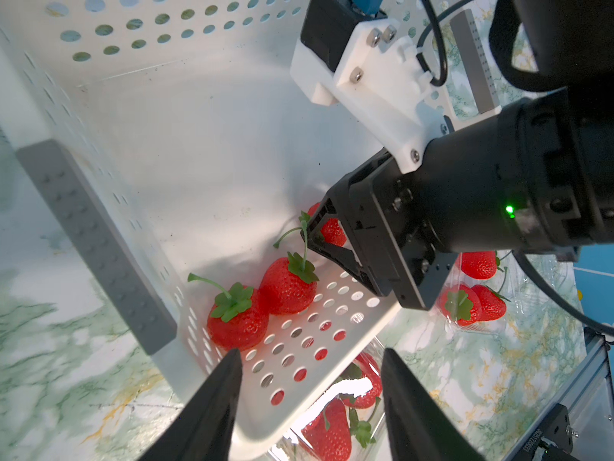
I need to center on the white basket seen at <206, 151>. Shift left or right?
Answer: left
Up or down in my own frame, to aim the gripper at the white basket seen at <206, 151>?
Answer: up
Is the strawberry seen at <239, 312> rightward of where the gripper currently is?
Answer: no
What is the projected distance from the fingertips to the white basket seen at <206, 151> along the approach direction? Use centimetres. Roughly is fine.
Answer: 13 cm
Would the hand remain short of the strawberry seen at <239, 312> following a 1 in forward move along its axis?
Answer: yes
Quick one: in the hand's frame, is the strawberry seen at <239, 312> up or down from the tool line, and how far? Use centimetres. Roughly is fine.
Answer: 4 cm down
